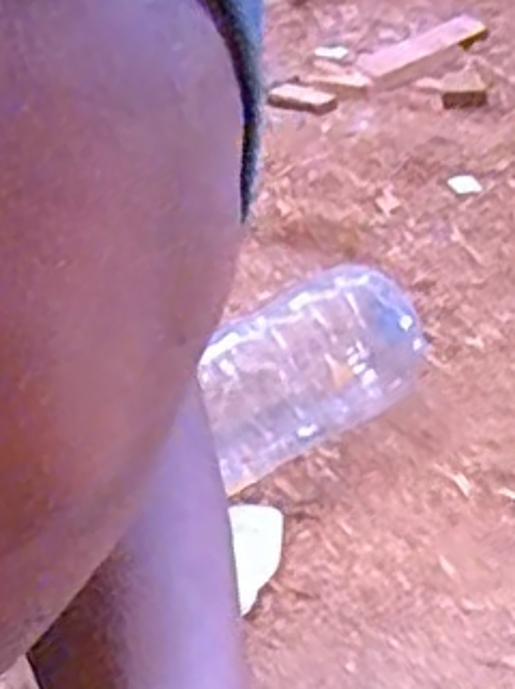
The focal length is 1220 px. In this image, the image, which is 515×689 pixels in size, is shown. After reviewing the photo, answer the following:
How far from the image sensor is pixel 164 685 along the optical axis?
347 mm

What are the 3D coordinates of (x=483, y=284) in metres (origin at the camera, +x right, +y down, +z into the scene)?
(0.164, -0.044, 0.879)

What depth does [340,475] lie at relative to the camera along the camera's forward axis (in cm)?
71.4

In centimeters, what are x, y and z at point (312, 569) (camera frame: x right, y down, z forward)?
(3.0, 12.3, 65.8)

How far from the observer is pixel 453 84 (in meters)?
1.11

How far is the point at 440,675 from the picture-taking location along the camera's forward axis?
0.60m

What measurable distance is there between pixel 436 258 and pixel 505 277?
2.30 inches

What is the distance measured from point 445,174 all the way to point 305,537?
0.42m

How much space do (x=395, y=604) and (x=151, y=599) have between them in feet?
1.01

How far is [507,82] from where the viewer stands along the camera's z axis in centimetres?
110.8

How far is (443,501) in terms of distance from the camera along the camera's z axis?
0.70 meters

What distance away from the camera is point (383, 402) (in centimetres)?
73.3

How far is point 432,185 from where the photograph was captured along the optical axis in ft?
3.25

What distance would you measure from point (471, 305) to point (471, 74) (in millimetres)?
342

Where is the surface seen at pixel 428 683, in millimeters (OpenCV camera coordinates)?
(85, 170, 594)

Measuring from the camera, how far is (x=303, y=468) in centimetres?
71.3

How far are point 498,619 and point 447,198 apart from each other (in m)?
0.43
